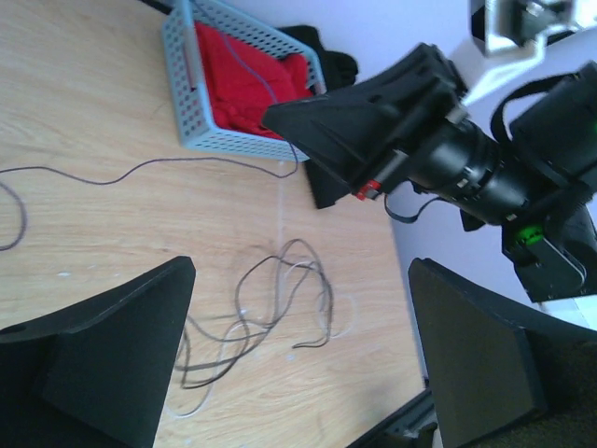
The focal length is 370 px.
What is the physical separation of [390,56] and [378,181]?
0.67m

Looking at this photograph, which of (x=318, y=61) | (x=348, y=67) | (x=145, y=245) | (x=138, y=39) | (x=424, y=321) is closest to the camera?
(x=424, y=321)

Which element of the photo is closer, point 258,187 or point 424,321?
point 424,321

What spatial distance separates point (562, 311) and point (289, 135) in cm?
25.7

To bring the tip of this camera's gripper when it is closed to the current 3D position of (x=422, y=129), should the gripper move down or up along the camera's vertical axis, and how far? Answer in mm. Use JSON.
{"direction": "up", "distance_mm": 82}

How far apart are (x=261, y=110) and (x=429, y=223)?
574 millimetres

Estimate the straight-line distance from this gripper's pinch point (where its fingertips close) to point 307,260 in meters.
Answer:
0.51

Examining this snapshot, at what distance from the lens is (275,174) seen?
0.65m

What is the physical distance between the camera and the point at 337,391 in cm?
63.0

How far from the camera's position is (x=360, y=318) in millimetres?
739

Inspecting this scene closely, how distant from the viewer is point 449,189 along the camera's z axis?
0.882 feet

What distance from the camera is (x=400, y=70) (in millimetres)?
244

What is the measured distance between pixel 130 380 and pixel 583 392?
0.10 m

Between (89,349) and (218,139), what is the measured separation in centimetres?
44.5

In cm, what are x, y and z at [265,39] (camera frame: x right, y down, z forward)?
(-5.8, -31.9, 62.6)

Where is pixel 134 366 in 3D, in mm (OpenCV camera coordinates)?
(-45, 38, 99)

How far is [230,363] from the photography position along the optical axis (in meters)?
0.48

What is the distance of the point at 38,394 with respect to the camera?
0.06m

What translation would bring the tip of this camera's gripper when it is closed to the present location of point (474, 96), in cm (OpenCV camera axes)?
(11.7, -9.9, 7.8)

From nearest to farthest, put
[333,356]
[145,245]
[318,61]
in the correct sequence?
[145,245]
[333,356]
[318,61]

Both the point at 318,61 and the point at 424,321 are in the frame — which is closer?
the point at 424,321

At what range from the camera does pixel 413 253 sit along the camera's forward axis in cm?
97.5

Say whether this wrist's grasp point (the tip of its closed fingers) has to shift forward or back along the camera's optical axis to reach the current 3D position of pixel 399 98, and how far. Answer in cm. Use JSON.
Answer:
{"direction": "forward", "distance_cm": 8.1}

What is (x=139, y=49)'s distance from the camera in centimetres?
49.5

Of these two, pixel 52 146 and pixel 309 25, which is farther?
pixel 309 25

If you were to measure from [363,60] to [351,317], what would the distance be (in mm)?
559

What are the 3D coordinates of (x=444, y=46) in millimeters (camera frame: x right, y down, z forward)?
(325, -400, 810)
